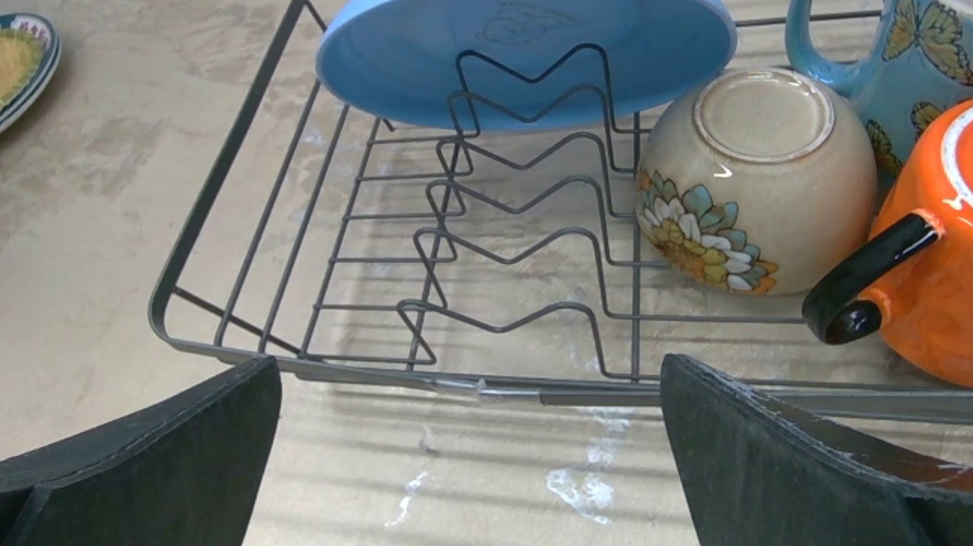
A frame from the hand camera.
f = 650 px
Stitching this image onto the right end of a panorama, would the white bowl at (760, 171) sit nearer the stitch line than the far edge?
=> no
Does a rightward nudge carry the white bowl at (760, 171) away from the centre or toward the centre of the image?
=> away from the centre
